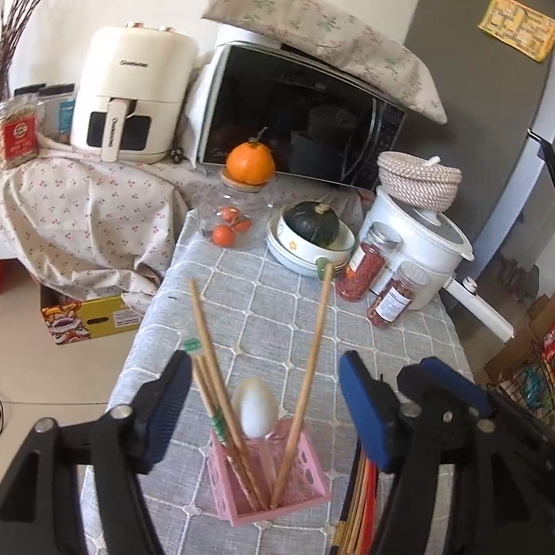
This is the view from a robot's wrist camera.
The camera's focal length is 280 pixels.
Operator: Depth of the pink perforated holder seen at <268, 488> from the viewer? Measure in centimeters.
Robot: Approx. 21.2 cm.
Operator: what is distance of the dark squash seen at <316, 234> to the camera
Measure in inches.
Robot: Approx. 19.1 in.
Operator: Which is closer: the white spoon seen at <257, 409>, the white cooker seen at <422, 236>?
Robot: The white spoon.
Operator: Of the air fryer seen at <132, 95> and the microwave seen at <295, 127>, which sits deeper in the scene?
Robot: The microwave.
